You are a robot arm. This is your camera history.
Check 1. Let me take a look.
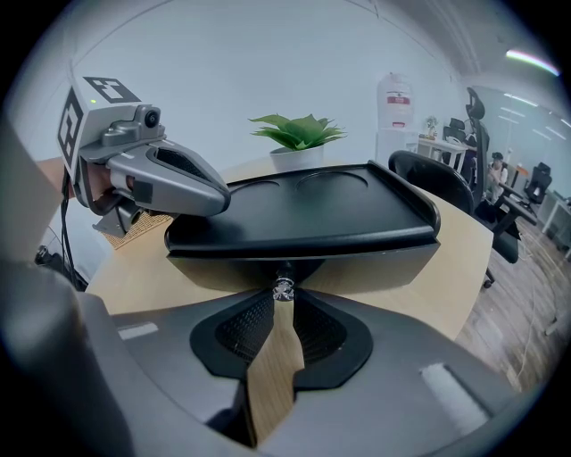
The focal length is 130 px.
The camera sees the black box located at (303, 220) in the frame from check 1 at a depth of 105 mm.
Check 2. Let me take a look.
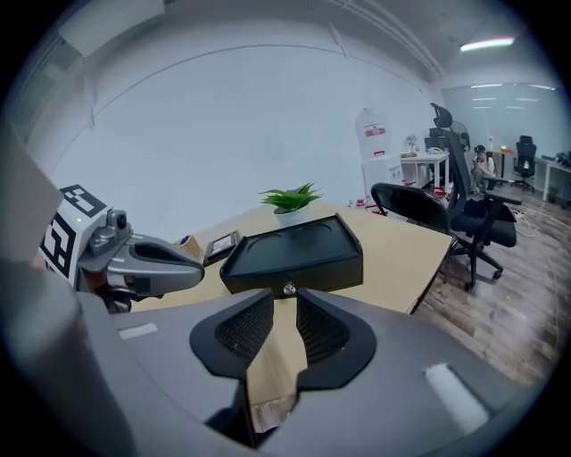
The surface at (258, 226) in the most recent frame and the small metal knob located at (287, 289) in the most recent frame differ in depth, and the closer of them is the small metal knob located at (287, 289) in the most recent frame.
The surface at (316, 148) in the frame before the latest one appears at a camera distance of 201 mm.
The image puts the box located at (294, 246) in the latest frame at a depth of 247 mm.
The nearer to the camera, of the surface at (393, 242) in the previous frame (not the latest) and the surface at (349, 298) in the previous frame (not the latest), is the surface at (393, 242) in the previous frame (not the latest).
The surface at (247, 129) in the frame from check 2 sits 820 mm from the camera.
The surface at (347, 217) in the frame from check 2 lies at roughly 421 mm from the camera.
